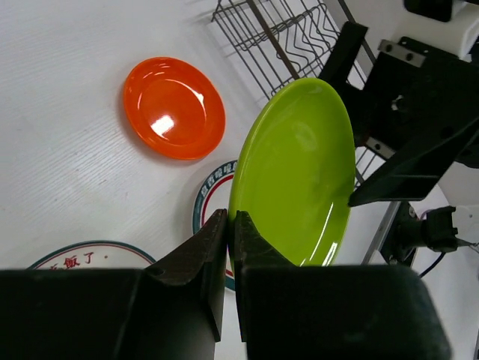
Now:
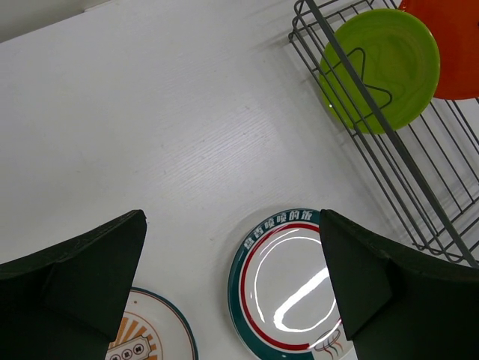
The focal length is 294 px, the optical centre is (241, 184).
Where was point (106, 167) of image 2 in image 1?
[52, 125]
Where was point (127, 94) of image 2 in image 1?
[65, 52]
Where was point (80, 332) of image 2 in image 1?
on the gripper
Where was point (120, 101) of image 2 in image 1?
[57, 58]
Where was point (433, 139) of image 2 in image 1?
hidden
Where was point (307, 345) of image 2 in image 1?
hidden
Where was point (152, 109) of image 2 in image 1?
[94, 69]
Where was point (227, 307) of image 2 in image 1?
hidden
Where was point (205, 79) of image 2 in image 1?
[143, 46]
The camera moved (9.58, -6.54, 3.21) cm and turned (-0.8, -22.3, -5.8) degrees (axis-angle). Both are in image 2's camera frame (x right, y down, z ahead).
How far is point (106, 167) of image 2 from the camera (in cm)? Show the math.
In image 1: (52, 125)
Lens distortion: small
Without the rotation = (52, 125) rotated by (0.8, 22.3, 5.8) degrees = (192, 118)
Shift in x = 192 − 106 = 86 px
Pixels from centre = 192 − 241 = -49 px
Depth = (focal length × move right − pixels from centre × move ahead) ÷ shift = (294 × 9.58 − (-49) × 3.21) ÷ 86 = (2816.52 − (-157.29)) ÷ 86 = 2973.81 ÷ 86 = 34.6 cm
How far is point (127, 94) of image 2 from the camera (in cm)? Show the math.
In image 1: (65, 52)
Lens distortion: small
Without the rotation = (65, 52) rotated by (0.8, 22.3, 5.8) degrees = (208, 54)
Shift in x = 208 − 127 = 81 px
Pixels from centre = 208 − 241 = -33 px
Depth = (focal length × move right − pixels from centre × move ahead) ÷ shift = (294 × 9.58 − (-33) × 3.21) ÷ 81 = (2816.52 − (-105.93)) ÷ 81 = 2922.45 ÷ 81 = 36.1 cm
